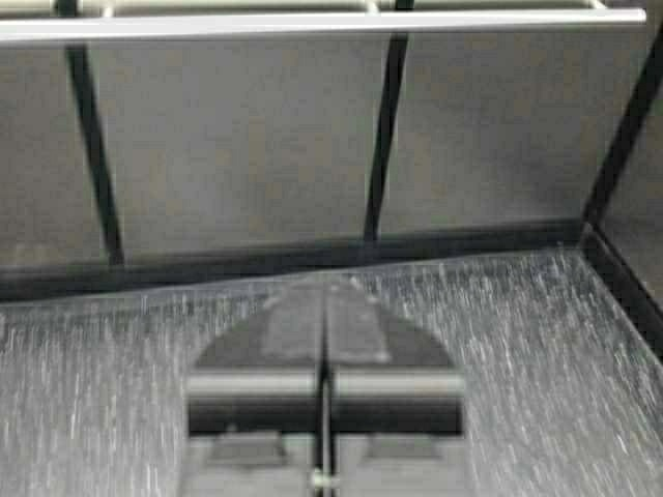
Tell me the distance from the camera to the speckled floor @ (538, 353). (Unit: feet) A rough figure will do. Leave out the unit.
5
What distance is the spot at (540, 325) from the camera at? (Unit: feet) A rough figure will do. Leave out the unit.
5
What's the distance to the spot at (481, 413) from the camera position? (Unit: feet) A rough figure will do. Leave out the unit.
4
